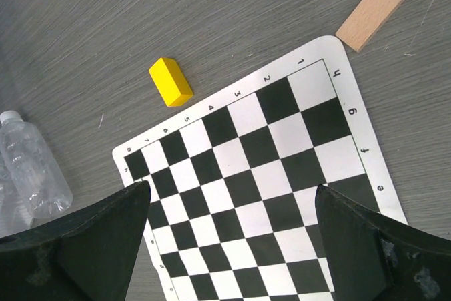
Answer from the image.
Quick question, how long is the yellow block? In centimeters, please.
5.6cm.
Distance of the chessboard from the lens? In centimeters, please.
32.6cm.
In this image, is the yellow block narrower than 4.7cm? Yes or no?
Yes.
From where the camera stands, is the wooden strip or the yellow block closer?
The wooden strip.
